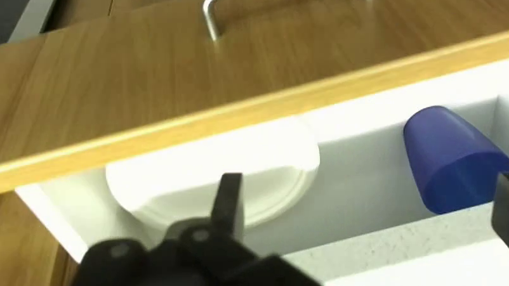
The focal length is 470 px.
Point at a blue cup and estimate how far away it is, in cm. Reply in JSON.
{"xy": [450, 161], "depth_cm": 33.4}
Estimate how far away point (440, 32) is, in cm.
24.7
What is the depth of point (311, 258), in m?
0.293
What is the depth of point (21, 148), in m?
0.238
